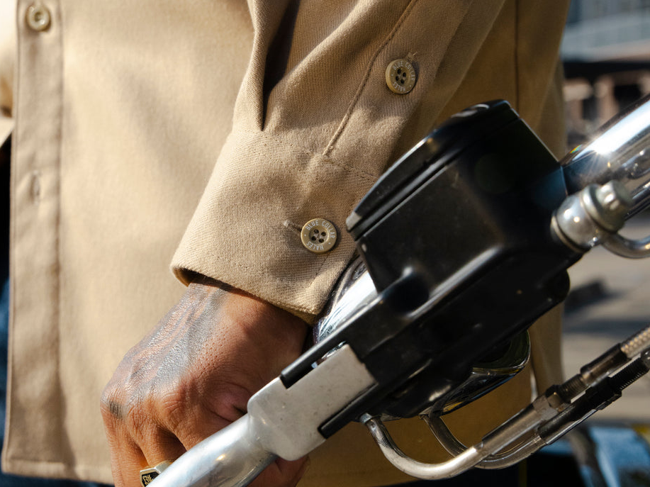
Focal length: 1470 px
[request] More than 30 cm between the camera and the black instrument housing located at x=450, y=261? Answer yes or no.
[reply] Yes
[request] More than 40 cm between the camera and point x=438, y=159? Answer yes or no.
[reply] Yes
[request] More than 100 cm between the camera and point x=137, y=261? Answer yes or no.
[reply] No
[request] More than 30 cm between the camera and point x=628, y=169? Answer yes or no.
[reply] Yes
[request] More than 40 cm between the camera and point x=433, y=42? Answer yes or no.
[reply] Yes
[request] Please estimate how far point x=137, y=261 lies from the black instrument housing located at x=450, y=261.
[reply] 11.7 in
